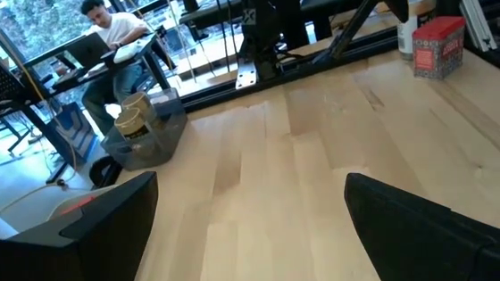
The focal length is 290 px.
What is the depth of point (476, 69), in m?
0.463
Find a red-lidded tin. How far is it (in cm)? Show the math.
Pixel: (439, 37)
Edge pixels: (435, 77), (439, 17)
Size in the image = √((439 - 435)² + (77 - 17)²) = 60 px
True size ≈ 9.7 cm
Distance = focal length · true size / size in the image = 290 · 9.7 / 60 = 46.9 cm
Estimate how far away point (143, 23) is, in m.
2.526
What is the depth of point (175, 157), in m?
0.608
